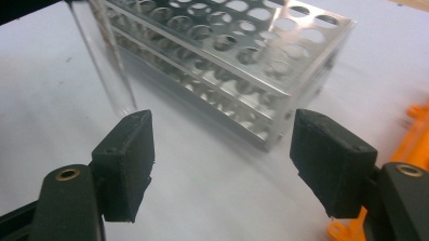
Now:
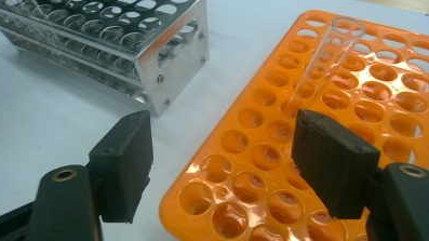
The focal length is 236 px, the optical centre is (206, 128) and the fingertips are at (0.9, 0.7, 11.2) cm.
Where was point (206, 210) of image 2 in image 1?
out of view
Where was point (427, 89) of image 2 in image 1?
out of view
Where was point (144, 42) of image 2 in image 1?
[290, 75]
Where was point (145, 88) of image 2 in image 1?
[273, 123]
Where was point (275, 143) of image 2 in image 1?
out of view
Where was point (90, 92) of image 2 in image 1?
[187, 106]
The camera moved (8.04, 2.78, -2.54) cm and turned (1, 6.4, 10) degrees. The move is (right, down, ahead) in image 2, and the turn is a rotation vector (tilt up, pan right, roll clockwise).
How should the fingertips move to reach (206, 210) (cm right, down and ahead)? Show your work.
Same point in image 1: out of view, so can't triangulate
Depth ≈ 13.1 cm
Right of the camera = (x − centre x) × depth / focal length = (206 − 206) × 13.1 / 236 = 0.0 cm
Down from the camera = (y − centre y) × depth / focal length = (210 − 128) × 13.1 / 236 = 4.6 cm
From the fingertips = (right, down, depth) − fingertips = (0.0, 4.6, 13.1) − (0.9, 0.7, 11.2) = (-0.9, 3.9, 1.9) cm
If I closed now, would that point be between the fingertips? no
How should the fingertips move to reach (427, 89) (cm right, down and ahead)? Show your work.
Same point in image 1: out of view, so can't triangulate
Depth ≈ 16.9 cm
Right of the camera ≈ 16.0 cm
Down from the camera ≈ -2.8 cm
From the fingertips = (right, down, depth) − fingertips = (16.0, -2.8, 16.9) − (0.9, 0.7, 11.2) = (15.1, -3.5, 5.7) cm
If I closed now, would that point be between the fingertips? no
